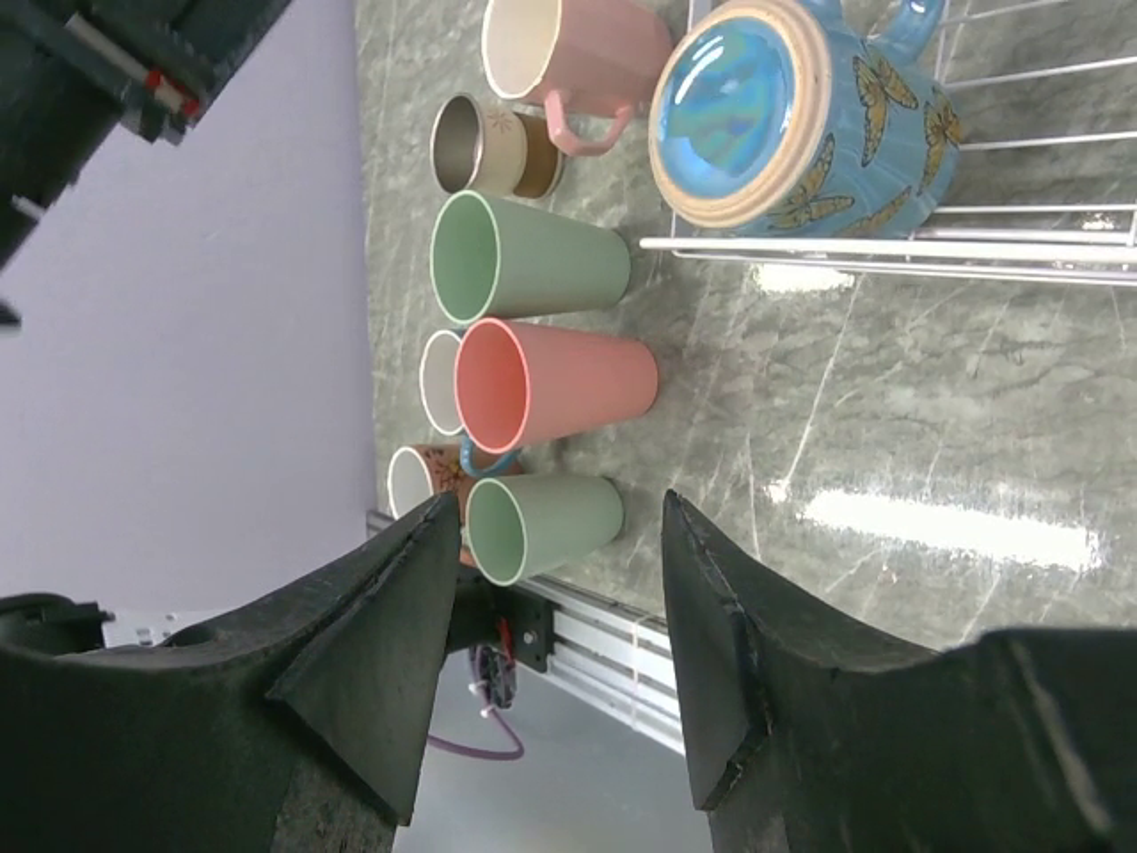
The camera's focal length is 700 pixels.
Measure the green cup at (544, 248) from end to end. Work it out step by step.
True span ≈ 13.9 cm
Opposite edges: (431, 261), (620, 240)
Apparent span = √((620 - 431)² + (261 - 240)²) = 190 px
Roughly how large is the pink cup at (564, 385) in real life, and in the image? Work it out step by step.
True span ≈ 14.3 cm
Opposite edges: (455, 385), (656, 385)
Apparent span = 656 - 455 = 201 px
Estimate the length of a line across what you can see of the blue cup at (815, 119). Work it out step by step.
True span ≈ 13.4 cm
Opposite edges: (651, 119), (956, 119)
Apparent span = 956 - 651 = 305 px
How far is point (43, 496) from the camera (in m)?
0.695
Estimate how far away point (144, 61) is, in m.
0.262
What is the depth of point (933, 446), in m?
0.366
